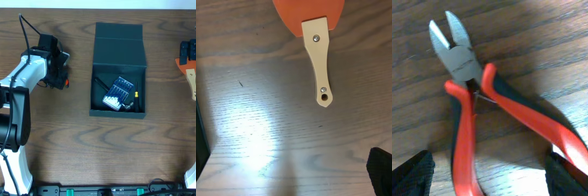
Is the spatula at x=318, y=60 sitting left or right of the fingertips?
right

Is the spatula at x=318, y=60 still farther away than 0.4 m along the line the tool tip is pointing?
Nope.

